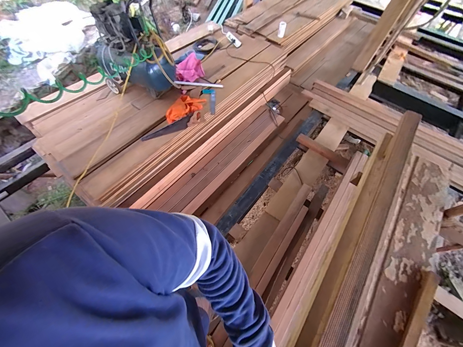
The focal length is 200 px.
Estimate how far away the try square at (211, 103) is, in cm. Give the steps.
Opposite edges: (204, 88), (214, 114)
Real span ≈ 23.0 cm
Apparent span = √((214 - 204)² + (114 - 88)²) = 28 px
Depth = focal length · real span / apparent span = 200 · 23.0 / 28 = 164.3 cm
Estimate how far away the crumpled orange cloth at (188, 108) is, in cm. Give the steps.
Opposite edges: (165, 117), (205, 99)
Real span ≈ 34.6 cm
Apparent span = √((205 - 165)² + (117 - 99)²) = 44 px
Depth = focal length · real span / apparent span = 200 · 34.6 / 44 = 157.3 cm
